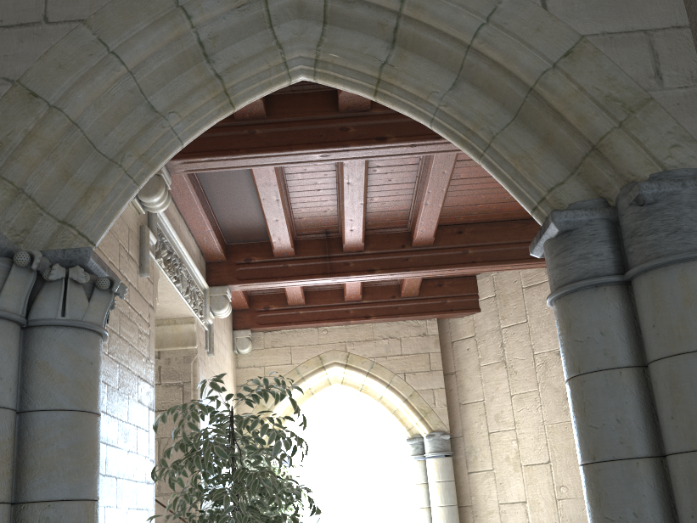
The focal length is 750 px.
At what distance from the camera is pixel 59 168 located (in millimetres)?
2127

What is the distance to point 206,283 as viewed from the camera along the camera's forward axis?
6046mm

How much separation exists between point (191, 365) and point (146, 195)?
1952 mm

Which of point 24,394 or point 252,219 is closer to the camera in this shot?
point 24,394

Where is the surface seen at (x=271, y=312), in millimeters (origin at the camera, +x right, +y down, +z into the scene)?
(-801, 533, 7761)

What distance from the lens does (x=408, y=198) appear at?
232 inches

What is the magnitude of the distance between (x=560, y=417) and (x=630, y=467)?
5244 millimetres

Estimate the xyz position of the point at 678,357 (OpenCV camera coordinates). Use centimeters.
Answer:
(81, 24, 185)

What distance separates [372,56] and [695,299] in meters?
1.15

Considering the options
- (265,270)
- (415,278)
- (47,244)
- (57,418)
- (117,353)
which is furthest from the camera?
(415,278)

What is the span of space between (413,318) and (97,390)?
5900mm

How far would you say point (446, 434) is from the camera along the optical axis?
748 centimetres

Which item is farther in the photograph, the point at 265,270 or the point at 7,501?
the point at 265,270

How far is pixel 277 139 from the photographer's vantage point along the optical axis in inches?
166

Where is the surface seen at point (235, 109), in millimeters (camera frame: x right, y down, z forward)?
(-354, -477, 2368)

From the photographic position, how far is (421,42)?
2.26 m

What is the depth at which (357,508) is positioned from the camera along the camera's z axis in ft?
29.6

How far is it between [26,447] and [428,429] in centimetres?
594

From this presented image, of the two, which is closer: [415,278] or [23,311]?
[23,311]

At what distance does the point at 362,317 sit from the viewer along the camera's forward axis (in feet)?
25.4

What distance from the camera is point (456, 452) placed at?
25.1 ft

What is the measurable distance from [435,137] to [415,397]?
13.1ft

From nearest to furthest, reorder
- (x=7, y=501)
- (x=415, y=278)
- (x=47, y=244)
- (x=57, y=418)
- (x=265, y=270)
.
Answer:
(x=7, y=501) < (x=57, y=418) < (x=47, y=244) < (x=265, y=270) < (x=415, y=278)
